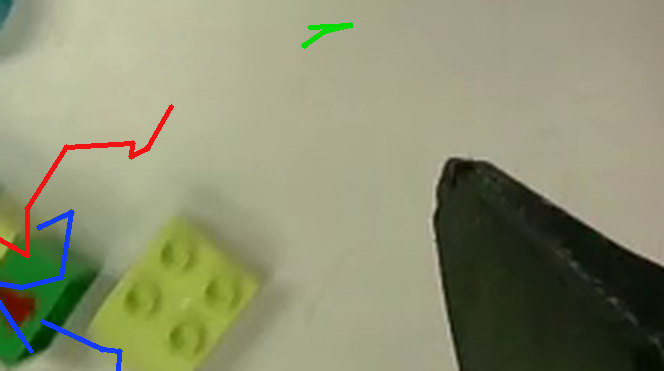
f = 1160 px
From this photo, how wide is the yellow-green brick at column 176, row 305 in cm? About 4.4 cm, judging by the image.
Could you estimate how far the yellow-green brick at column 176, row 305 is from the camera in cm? The camera is 31.6 cm from the yellow-green brick at column 176, row 305.
